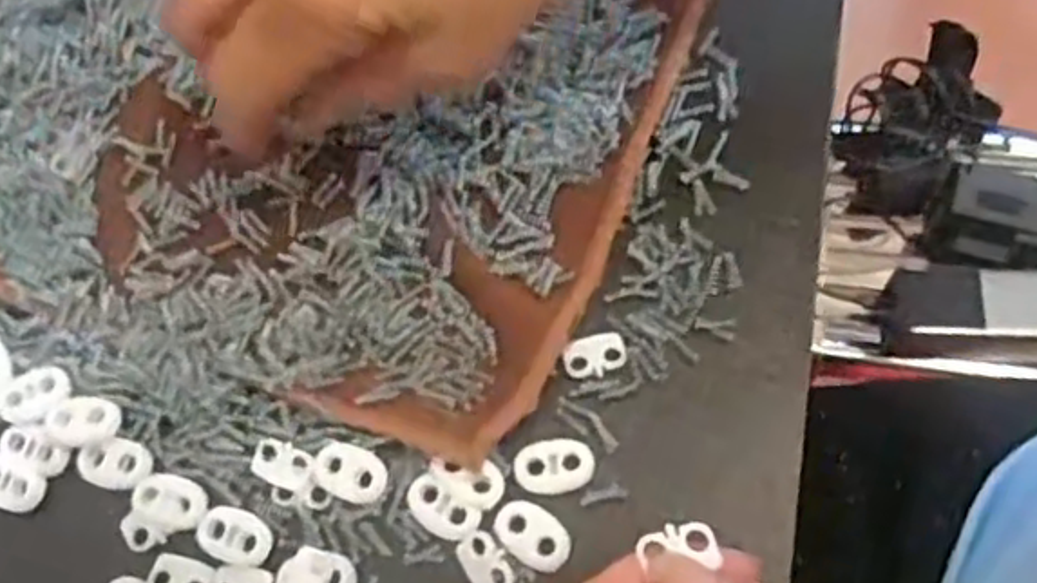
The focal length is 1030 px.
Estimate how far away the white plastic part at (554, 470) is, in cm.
29.2
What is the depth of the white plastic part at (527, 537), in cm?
28.6
